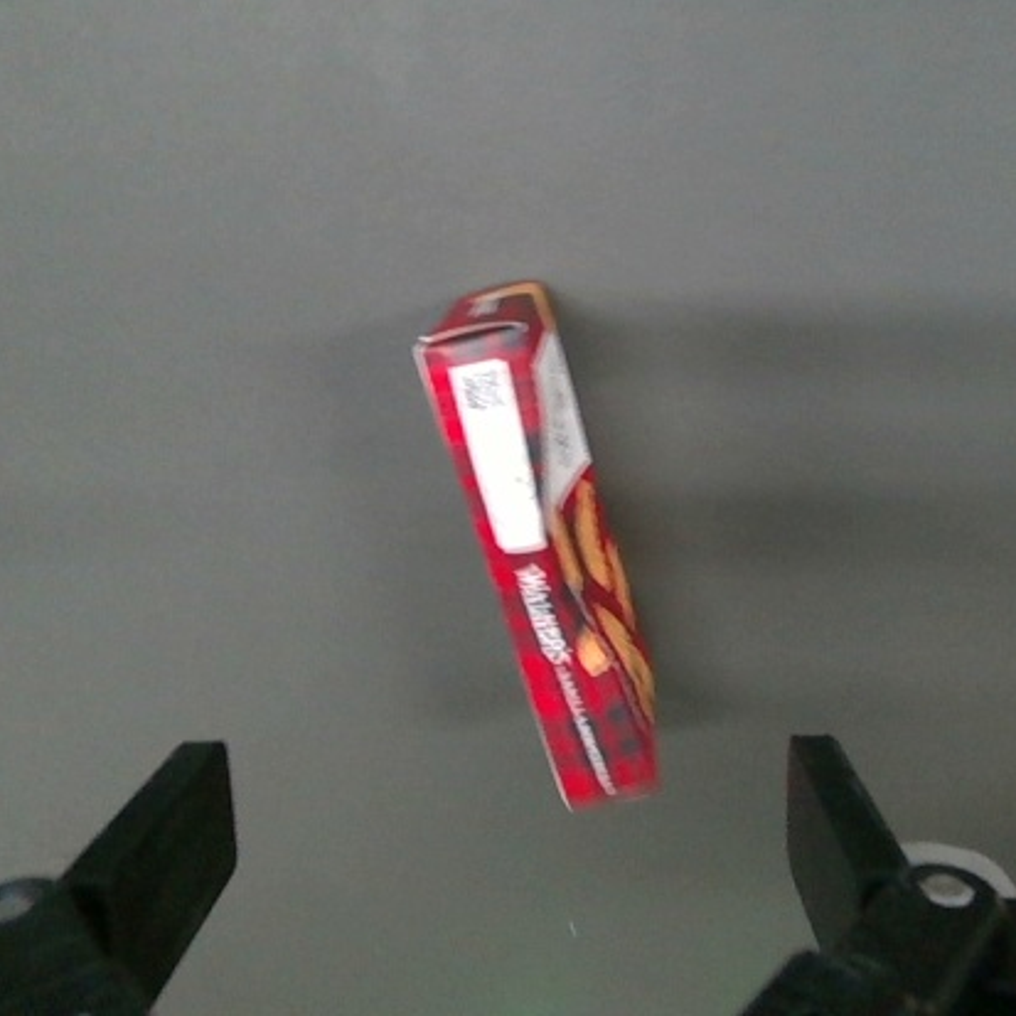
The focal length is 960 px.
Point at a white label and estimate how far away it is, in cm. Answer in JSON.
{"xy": [480, 387], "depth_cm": 35.2}
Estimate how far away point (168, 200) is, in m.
0.437
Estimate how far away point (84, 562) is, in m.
0.501
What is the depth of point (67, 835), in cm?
56.1
